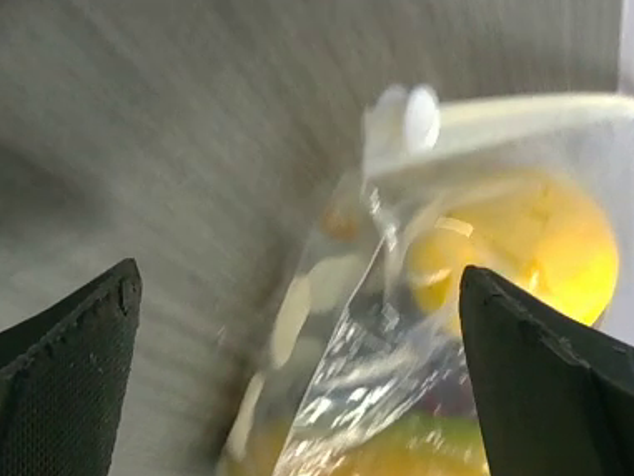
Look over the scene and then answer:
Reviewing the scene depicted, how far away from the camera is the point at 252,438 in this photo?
0.757ft

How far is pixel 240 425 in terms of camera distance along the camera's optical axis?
9.42 inches

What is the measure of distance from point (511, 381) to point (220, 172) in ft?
0.319

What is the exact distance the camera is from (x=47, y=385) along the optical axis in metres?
0.096

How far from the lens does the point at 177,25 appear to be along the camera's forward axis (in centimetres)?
14.2

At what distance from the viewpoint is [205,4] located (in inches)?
5.62

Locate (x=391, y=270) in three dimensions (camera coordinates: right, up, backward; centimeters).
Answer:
(2.3, -1.0, -20.3)

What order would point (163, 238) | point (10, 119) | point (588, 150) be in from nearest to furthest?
point (10, 119) < point (163, 238) < point (588, 150)

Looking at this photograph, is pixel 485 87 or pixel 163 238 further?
pixel 485 87

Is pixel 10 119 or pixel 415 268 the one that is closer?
pixel 10 119

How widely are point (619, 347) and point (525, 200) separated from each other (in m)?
0.135

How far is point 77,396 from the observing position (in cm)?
10.8

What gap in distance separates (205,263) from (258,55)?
0.066 meters

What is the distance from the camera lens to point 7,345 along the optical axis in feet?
0.319

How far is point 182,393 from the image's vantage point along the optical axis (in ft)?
0.743

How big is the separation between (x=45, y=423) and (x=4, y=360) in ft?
0.039

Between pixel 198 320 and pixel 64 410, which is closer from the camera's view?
pixel 64 410

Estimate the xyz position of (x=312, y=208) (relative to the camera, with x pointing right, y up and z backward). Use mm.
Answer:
(-2, 10, -217)

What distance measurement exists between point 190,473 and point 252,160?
0.466ft

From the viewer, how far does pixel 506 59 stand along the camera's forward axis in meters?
0.248

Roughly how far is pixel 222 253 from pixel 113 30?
82 mm

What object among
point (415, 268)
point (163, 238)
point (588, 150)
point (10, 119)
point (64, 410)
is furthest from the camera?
point (588, 150)

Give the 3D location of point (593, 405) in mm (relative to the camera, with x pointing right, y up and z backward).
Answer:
(34, -21, -82)
